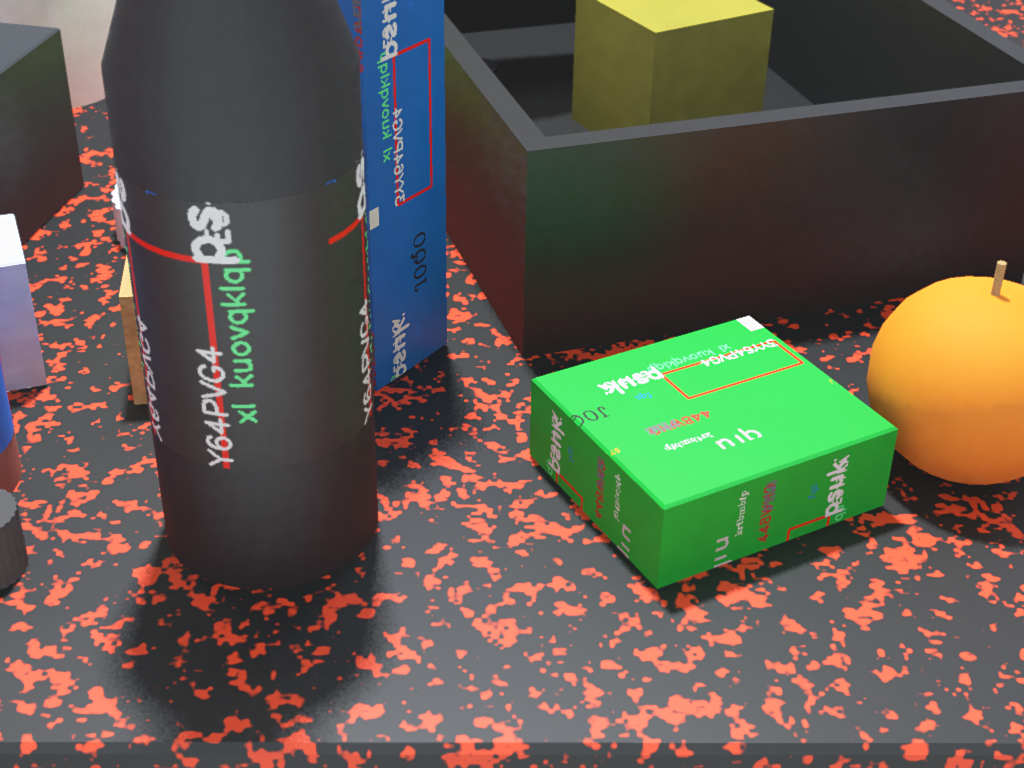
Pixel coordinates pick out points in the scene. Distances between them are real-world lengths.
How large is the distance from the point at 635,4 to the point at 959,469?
27.2cm

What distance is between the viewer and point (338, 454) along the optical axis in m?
0.395

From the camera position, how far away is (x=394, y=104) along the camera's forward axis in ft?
1.459

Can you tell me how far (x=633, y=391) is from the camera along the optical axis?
43.9 cm

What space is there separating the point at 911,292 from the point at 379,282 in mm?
200

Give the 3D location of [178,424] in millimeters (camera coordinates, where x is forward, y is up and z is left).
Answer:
(385, -10, 85)

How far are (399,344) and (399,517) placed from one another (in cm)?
7.5

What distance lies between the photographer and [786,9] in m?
0.696

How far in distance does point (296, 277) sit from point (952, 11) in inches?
13.03

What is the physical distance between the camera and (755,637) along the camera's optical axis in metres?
0.395

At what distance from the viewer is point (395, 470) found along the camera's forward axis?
17.85 inches

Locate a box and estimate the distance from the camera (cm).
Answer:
[708, 447], 41.7 cm

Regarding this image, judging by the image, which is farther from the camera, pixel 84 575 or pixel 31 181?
pixel 31 181

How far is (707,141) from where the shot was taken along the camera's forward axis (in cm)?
48.4

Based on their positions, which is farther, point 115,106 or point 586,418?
point 586,418

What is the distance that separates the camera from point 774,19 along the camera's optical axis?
0.709 meters

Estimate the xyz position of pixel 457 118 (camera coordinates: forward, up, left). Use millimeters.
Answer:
(540, 95, 19)

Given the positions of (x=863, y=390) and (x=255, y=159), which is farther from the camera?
(x=863, y=390)
